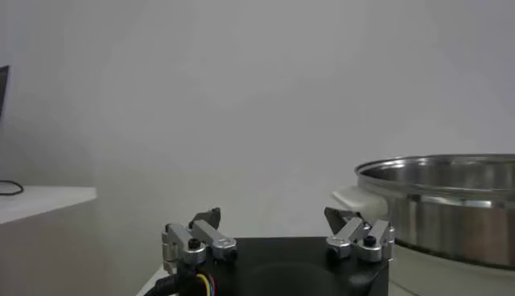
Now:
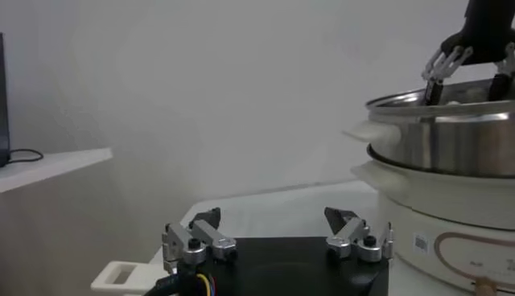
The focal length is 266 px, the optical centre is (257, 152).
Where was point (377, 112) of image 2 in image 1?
[366, 180]
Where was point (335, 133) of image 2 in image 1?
[325, 188]
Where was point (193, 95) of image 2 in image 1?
[188, 139]
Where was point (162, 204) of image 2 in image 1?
[143, 248]
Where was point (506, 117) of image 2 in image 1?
[489, 205]
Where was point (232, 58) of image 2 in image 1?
[230, 108]
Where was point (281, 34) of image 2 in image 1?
[278, 90]
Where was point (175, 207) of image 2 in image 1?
[156, 252]
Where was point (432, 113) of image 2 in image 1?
[418, 191]
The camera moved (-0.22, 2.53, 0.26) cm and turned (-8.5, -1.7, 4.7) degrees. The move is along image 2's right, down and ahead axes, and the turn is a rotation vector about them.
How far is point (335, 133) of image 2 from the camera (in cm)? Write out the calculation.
In image 1: (325, 188)
Lens distortion: small
Without the rotation = (325, 188) rotated by (8.5, 1.7, -4.7) degrees = (334, 142)
Disparity in y = 142 - 133 = 9 px, too small to triangulate
Depth by eye ≈ 66.6 cm
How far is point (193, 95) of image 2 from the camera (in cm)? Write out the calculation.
In image 1: (188, 139)
Lens distortion: small
Without the rotation = (188, 139) rotated by (8.5, 1.7, -4.7) degrees = (193, 105)
Disparity in y = 105 - 95 = 10 px
Pixels from centre = 105 - 152 = -47 px
Depth = (focal length × move down - pixels from centre × move ahead) / disparity = (266 × 2.53 - (-47) × 0.26) / 10 = (672.98 - (-12.22)) / 10 = 685.2 / 10 = 68.5 cm
